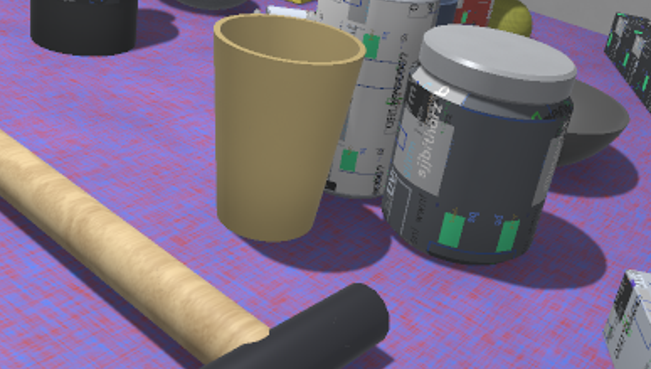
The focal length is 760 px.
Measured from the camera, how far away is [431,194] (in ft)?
1.23

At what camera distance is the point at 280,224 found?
1.240ft

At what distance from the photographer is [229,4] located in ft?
2.33

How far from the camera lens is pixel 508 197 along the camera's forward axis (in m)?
0.37

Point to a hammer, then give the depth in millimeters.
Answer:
[164,295], 299 millimeters

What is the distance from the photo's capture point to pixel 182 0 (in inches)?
27.78
